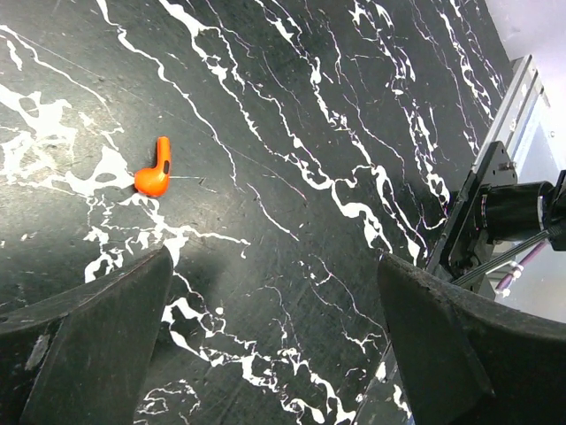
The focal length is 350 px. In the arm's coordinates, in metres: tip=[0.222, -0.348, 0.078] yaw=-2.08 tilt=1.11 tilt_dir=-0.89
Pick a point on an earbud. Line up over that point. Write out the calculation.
Earbud: at (150, 181)
Spot straight below the gripper: (208, 257)
Error right in the image ≈ -0.038 m
Error up in the image ≈ 0.037 m
Image right, in the arm's axes = (cos(yaw), sin(yaw)) = (cos(-2.08), sin(-2.08)) = (-0.487, -0.873)
Image up, in the arm's axes = (-sin(yaw), cos(yaw)) = (0.873, -0.487)
Move = error right · image right + error up · image up = -0.038 · (-0.487, -0.873) + 0.037 · (0.873, -0.487) = (0.051, 0.015) m
Goal = tip + move = (0.222, -0.348) + (0.051, 0.015) = (0.273, -0.333) m
Distance to move = √(0.051² + 0.015²) = 0.053 m
Lined up already (within 0.02 m)? 0.053 ≥ 0.02, so no
